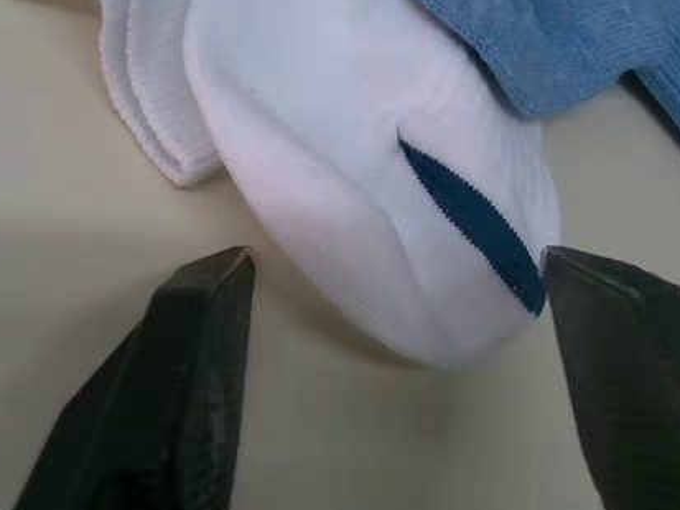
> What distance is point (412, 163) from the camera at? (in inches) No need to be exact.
approx. 5 in
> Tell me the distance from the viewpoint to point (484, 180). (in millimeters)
approx. 122 mm
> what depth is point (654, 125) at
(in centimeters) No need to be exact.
approx. 19 cm
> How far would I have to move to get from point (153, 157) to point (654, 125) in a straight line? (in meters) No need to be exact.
approx. 0.15 m
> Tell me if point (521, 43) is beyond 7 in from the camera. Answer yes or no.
no
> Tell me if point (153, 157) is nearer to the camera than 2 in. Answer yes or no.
no
